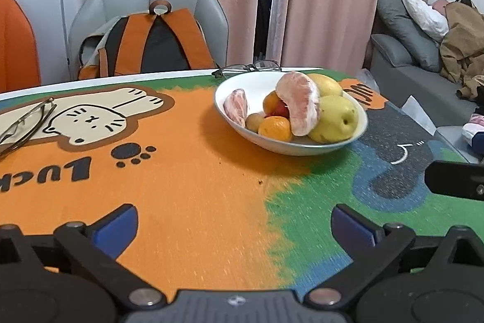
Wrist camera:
[request] Width across the pink pomelo segment at (299, 92), please. (Unit: centimeters)
[reply] 4.0
[request] I need the actual distance from the white bowl at (258, 85) to the pink pomelo segment at (299, 92), not the on-screen one. (Unit: centimeters)
[reply] 12.0
